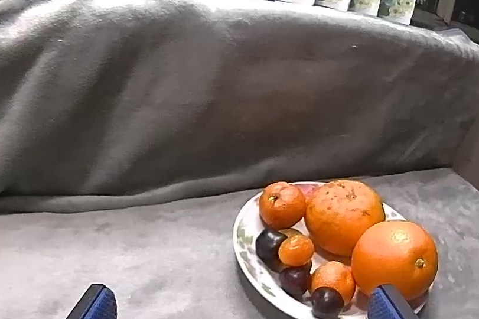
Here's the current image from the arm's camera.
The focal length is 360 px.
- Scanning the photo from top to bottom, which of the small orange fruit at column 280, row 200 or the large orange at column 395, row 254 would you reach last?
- The large orange
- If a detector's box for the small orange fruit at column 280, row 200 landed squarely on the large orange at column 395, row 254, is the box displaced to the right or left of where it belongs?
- Right
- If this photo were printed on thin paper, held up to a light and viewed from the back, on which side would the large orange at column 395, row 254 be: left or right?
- Left
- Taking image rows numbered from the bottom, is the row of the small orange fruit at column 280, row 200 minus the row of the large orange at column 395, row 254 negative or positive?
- Positive
